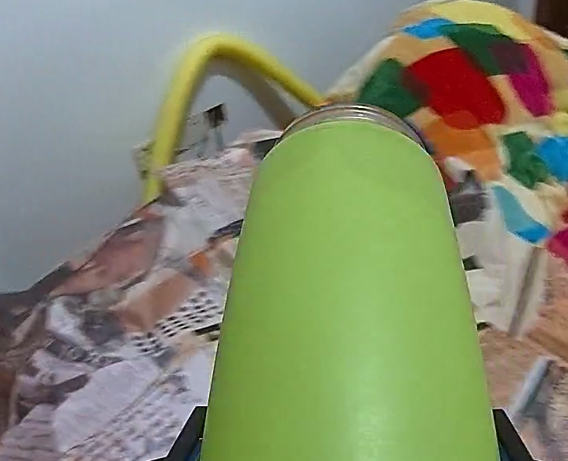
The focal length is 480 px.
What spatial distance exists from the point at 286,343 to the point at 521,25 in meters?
0.99

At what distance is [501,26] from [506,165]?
14.15 inches

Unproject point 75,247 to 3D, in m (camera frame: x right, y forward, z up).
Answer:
(-0.613, 1.331, -0.034)

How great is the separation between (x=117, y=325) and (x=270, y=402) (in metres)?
0.49

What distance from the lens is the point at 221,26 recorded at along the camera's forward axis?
1334mm

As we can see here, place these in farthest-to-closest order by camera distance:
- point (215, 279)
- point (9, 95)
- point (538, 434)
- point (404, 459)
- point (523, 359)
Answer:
point (9, 95) → point (215, 279) → point (523, 359) → point (538, 434) → point (404, 459)

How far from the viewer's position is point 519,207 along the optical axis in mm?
600

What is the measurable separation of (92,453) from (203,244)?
317 mm

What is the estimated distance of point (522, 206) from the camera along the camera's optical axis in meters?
0.61

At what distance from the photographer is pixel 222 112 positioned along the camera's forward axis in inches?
58.69

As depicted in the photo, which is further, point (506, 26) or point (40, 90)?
point (40, 90)

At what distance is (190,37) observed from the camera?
1291 millimetres

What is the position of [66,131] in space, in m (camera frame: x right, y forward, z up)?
(-0.577, 1.175, 0.273)

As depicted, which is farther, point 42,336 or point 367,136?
point 42,336

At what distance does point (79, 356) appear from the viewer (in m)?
0.50

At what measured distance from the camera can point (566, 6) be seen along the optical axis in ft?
7.12

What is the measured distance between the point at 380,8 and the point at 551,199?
1369 mm

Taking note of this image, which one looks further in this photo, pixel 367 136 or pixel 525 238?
pixel 525 238

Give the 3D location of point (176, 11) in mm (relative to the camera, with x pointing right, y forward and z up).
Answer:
(-307, 1225, 611)

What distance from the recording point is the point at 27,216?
1.19m

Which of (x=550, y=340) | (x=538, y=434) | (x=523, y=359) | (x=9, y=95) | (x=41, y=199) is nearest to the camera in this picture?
(x=538, y=434)

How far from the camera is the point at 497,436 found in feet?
0.30

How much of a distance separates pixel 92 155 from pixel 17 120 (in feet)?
0.82
